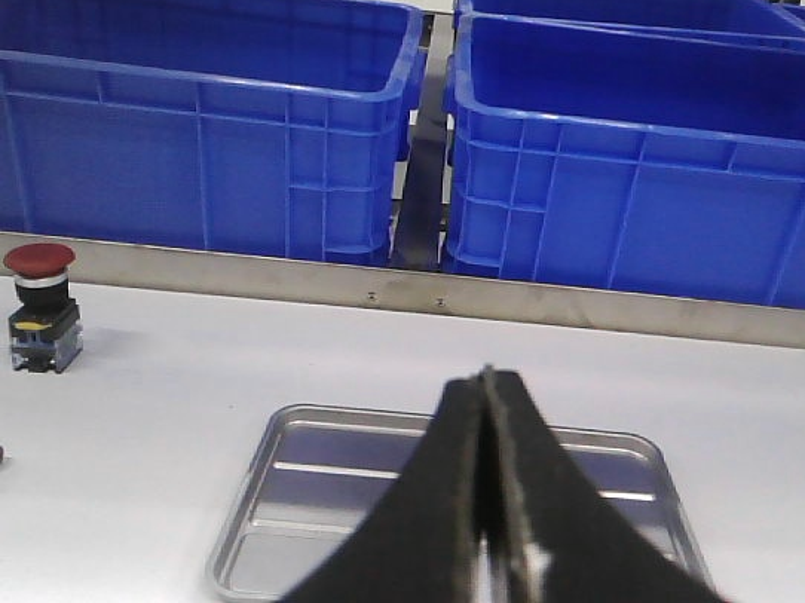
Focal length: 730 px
### How much up-down offset separates the silver-grey tray at column 324, row 462 from the TCP's approach line in the tool frame? No need to be exact.
Down by 20 cm.

### Lateral shift needed to align the end effector with the silver-grey tray at column 324, row 462? No need to be exact.
Left by 9 cm.

### Would the silver-grey tray at column 324, row 462 remain out ahead of the end effector after it moves 30 cm forward?
No.

